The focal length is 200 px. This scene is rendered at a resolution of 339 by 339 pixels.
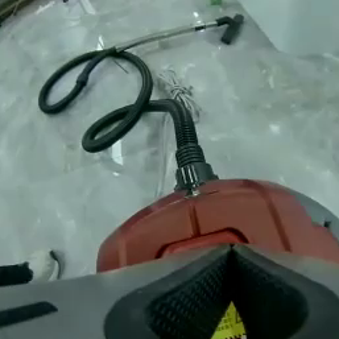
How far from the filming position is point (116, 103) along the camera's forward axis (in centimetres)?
81.8

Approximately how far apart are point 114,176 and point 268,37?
939mm

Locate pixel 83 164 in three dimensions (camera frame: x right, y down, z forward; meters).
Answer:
(-0.311, -0.016, 0.740)

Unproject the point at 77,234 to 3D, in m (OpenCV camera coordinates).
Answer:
(-0.300, 0.205, 0.645)

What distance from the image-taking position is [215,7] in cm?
101.1

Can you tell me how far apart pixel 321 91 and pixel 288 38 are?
0.278 m

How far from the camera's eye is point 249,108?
649mm

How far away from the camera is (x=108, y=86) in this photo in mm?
876

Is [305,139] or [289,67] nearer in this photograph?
[305,139]

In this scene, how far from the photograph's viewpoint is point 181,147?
1.155ft

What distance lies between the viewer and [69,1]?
1642 millimetres

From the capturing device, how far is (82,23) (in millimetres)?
1278

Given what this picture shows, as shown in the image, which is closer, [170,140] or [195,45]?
[170,140]

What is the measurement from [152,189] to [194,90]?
0.411 meters

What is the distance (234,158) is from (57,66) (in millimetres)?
1131

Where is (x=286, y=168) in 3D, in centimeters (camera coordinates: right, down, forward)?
(35.4, 0.2, 53.8)

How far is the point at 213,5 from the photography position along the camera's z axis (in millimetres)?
1023

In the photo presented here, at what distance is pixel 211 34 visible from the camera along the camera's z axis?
87.2 centimetres

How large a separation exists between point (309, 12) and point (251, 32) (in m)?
0.353

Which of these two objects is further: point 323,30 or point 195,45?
point 195,45

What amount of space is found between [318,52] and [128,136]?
0.931 meters
